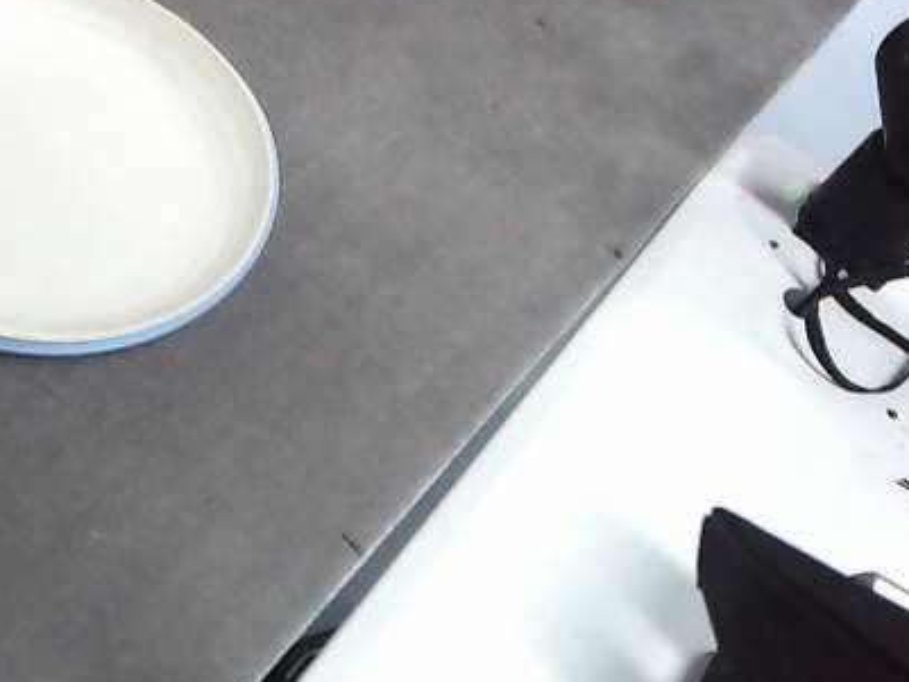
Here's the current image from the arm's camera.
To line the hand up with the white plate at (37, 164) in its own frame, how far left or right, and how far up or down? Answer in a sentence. To line the gripper up with the white plate at (37, 164) in its own frame, it should move 12.9 centimetres to the left and 3.5 centimetres down.
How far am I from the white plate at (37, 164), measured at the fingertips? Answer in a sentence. The distance from the fingertips to the white plate at (37, 164) is 37.2 centimetres.
